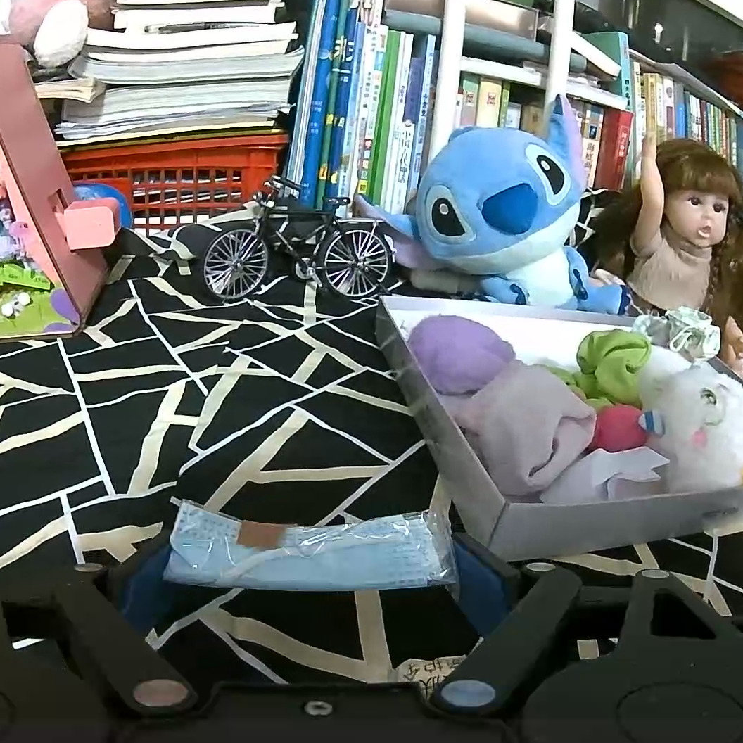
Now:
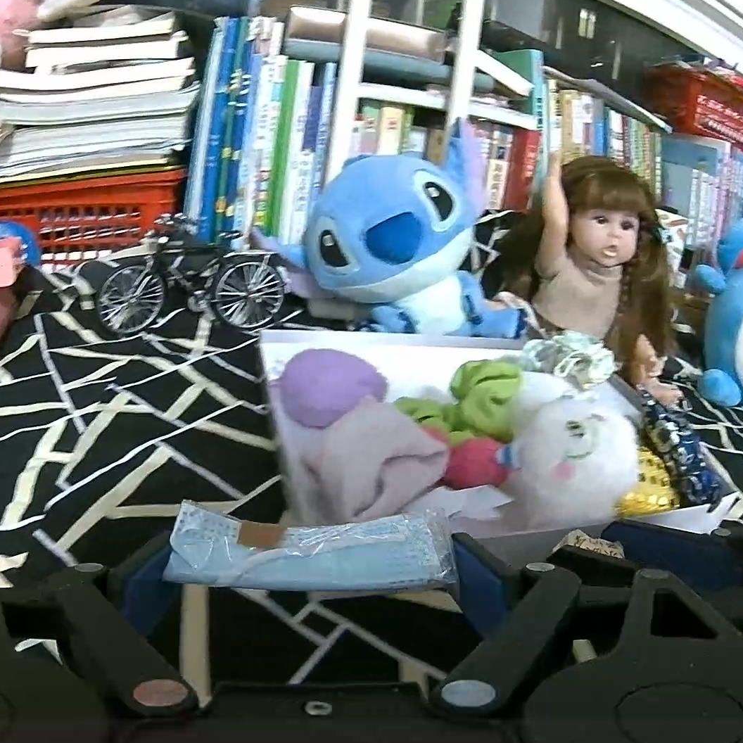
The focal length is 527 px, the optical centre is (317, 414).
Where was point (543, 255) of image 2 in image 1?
[639, 234]
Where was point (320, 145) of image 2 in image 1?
[422, 117]
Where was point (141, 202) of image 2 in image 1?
[243, 166]
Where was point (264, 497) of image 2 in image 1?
[415, 461]
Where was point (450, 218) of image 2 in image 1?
[561, 192]
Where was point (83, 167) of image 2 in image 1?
[183, 128]
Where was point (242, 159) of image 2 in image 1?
[346, 126]
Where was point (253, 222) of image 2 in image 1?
[357, 190]
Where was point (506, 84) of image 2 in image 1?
[598, 64]
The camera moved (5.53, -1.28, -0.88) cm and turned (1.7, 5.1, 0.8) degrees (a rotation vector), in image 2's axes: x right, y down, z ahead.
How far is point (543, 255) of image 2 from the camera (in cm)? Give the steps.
In image 1: (639, 234)
Lens distortion: too large to triangulate
Depth by eye ≈ 47.8 cm
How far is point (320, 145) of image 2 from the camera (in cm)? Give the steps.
In image 1: (422, 117)
Lens distortion: too large to triangulate
Depth by eye ≈ 48.0 cm
